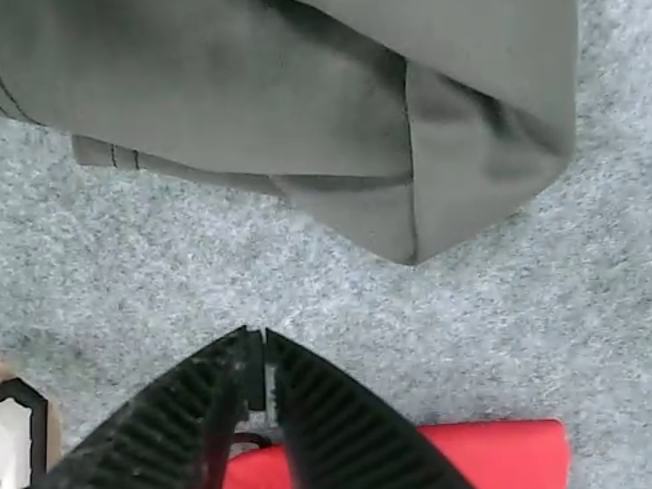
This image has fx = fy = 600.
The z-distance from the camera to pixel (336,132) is 17.6 cm.
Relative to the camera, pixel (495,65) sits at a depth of 16.9 cm.
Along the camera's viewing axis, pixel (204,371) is 11.6 cm out.
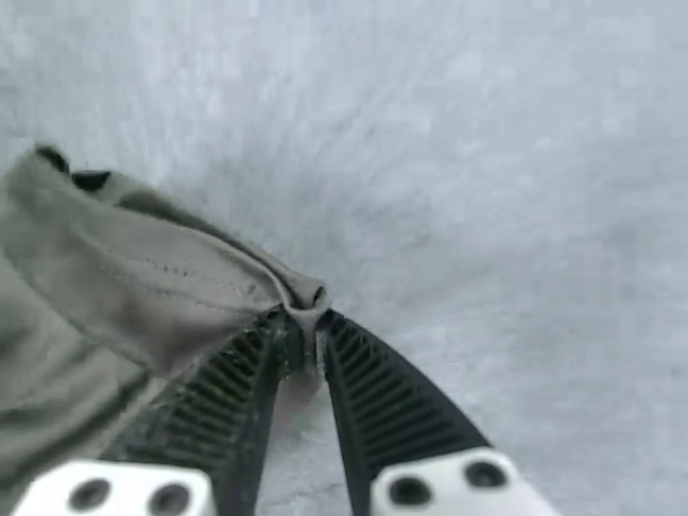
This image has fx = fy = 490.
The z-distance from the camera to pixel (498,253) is 23.5 cm.
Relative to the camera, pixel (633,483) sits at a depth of 26.4 cm.
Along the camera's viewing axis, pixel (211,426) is 8.9 cm out.
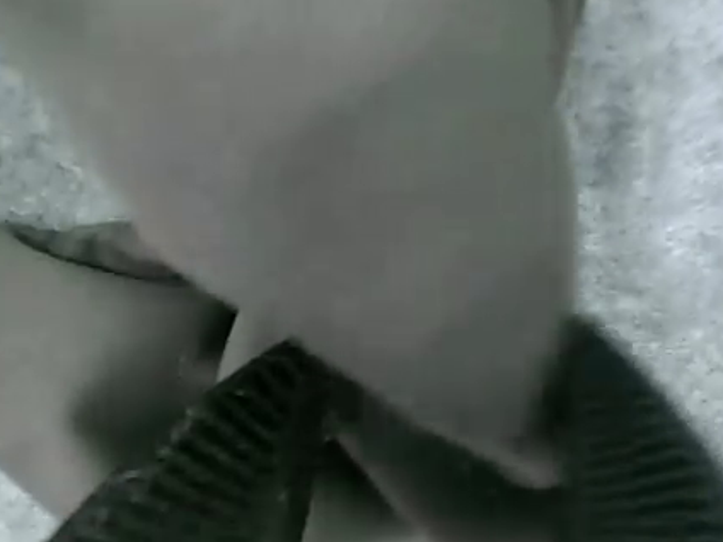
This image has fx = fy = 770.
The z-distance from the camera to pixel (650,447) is 9.8 cm.
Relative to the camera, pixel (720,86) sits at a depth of 11.6 cm.
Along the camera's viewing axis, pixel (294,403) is 11.3 cm out.
